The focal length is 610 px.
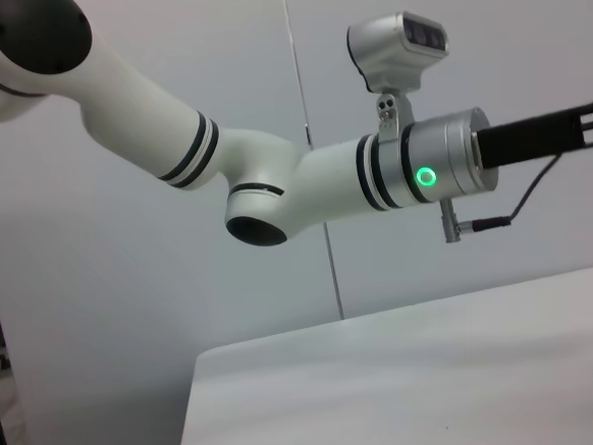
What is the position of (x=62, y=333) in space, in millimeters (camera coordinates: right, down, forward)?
(-313, 149, 842)

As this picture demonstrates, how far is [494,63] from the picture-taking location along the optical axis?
0.84m

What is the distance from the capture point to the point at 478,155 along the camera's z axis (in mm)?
451

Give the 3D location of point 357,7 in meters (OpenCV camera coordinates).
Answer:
(0.080, -0.285, 0.821)

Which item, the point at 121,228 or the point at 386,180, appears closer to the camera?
the point at 386,180

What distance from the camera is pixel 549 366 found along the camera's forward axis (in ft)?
2.01

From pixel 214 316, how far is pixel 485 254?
392 millimetres

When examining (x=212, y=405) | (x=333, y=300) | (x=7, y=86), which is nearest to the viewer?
(x=7, y=86)

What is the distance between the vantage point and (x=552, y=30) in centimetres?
83.5

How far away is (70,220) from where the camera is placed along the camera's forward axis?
0.82m

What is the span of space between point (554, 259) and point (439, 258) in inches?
6.53

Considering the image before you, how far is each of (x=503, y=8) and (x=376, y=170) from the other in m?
0.48

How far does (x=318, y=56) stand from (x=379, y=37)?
15.28 inches

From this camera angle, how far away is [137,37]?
81.1 cm

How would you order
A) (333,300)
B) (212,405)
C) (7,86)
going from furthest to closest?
1. (333,300)
2. (212,405)
3. (7,86)

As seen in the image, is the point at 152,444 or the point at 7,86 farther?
the point at 152,444

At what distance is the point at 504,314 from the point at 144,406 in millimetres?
501

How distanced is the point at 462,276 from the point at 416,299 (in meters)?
0.07

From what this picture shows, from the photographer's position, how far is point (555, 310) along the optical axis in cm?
76.2

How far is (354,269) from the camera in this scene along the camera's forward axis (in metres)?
0.87

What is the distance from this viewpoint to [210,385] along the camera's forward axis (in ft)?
2.41

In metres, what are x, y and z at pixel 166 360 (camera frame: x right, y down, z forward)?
(-0.178, 0.190, 0.856)
